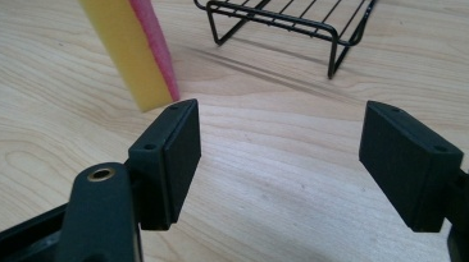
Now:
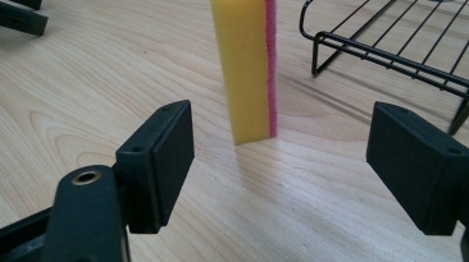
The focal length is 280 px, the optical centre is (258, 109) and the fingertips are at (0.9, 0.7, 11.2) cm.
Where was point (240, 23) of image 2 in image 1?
out of view
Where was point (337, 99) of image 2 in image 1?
[238, 61]
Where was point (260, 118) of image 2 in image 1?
[157, 83]
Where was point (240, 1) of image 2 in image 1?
out of view
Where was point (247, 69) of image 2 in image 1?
[124, 35]
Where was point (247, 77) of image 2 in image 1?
[127, 43]
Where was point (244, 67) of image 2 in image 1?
[120, 34]
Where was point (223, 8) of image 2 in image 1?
out of view
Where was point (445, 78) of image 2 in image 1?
[316, 27]
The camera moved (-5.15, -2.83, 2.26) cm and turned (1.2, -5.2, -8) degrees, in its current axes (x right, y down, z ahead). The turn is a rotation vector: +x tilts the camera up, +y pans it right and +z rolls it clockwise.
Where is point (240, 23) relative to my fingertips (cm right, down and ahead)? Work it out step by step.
Same point in image 1: out of view, so can't triangulate
Depth by eye: about 12.8 cm
Right of the camera = (x - centre x) * depth / focal length = (240 - 258) * 12.8 / 280 = -0.8 cm
Down from the camera = (y - centre y) * depth / focal length = (23 - 109) * 12.8 / 280 = -3.9 cm
From the fingertips = (right, down, depth) - fingertips = (-0.8, -3.9, 12.8) - (0.9, 0.7, 11.2) = (-1.7, -4.6, 1.6) cm
Between the fingers? no
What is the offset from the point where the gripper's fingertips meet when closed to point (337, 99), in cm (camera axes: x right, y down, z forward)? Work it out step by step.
Same point in image 1: (238, 61)
Lens distortion: small
Without the rotation = (238, 61) rotated by (-1.2, 5.2, 8) degrees = (270, 67)
Parallax in x = 270 - 337 = -67 px
Pixels from centre = 270 - 258 = 12 px
Depth = (focal length * move right - pixels from centre * move ahead) / parallax = (280 * (-5.15) - 12 * 2.26) / (-67) = (-1442 - 27.12) / (-67) = -1469.12 / (-67) = 21.9 cm
Right of the camera = (x - centre x) * depth / focal length = (337 - 258) * 21.9 / 280 = 6.2 cm
Down from the camera = (y - centre y) * depth / focal length = (99 - 109) * 21.9 / 280 = -0.8 cm
From the fingertips = (right, down, depth) - fingertips = (6.2, -0.8, 21.9) - (0.9, 0.7, 11.2) = (5.3, -1.5, 10.7) cm
Between the fingers? no
